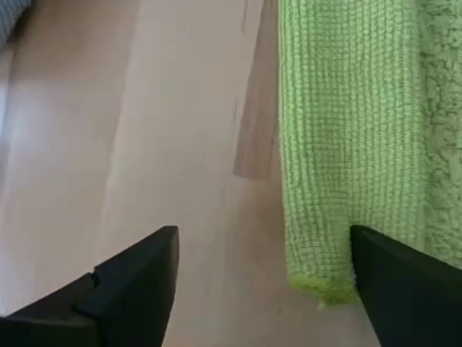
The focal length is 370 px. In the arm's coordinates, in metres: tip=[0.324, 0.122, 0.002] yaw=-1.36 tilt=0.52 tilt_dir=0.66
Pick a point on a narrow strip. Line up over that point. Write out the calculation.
Narrow strip: at (352, 129)
Where the gripper would land: (267, 241)
Gap right in the image ≈ 0.026 m
Gap up in the image ≈ 0.031 m
Image right, in the arm's axes = (cos(yaw), sin(yaw)) = (cos(-1.36), sin(-1.36)) = (0.209, -0.978)
Image up, in the arm's axes = (-sin(yaw), cos(yaw)) = (0.978, 0.209)
Move = gap right · image right + gap up · image up = 0.026 · (0.209, -0.978) + 0.031 · (0.978, 0.209) = (0.036, -0.019) m
Target = tip + move = (0.324, 0.122) + (0.036, -0.019) = (0.360, 0.103) m
Length of the move = √(0.036² + (-0.019)²) = 0.041 m
Lined up before moving (within 0.02 m)? 0.041 ≥ 0.02, so no
